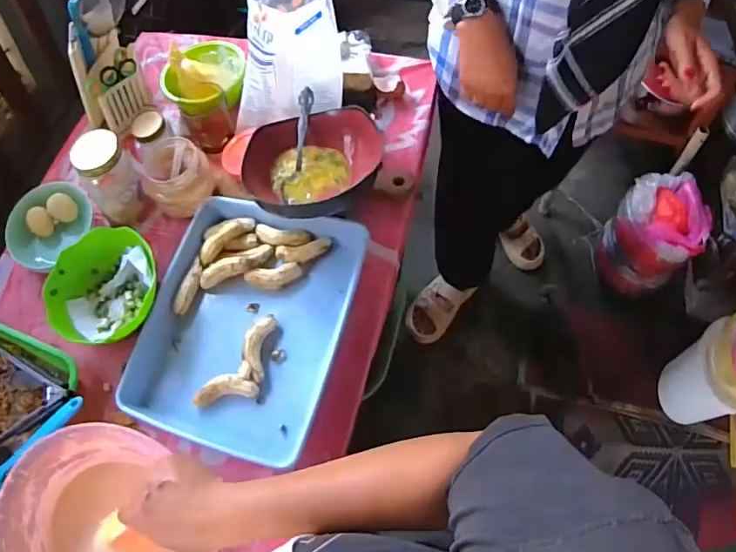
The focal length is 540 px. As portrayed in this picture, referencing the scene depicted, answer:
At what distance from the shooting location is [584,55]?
1.929 ft

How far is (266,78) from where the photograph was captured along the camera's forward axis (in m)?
0.69

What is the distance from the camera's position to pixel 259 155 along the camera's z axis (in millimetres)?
700

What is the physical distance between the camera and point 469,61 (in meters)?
0.65

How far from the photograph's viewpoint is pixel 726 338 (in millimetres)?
1049

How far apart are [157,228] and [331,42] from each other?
1.209 feet

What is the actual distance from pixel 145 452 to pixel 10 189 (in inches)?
42.56

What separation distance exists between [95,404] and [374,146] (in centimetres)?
50.1

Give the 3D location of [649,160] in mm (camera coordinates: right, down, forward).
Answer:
(952, -357, 1586)

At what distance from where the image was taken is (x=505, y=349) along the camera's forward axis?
1371 millimetres

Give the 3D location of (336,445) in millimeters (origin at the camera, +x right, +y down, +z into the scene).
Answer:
(-33, 193, 586)

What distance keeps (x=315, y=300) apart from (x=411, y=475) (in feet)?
1.11

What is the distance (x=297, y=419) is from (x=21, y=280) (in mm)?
464

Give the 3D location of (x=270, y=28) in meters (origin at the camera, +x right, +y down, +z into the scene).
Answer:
(-0.120, -0.308, 0.610)

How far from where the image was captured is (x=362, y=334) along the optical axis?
0.63 meters

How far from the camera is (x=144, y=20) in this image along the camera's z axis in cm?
151.6

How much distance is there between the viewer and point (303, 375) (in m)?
0.63
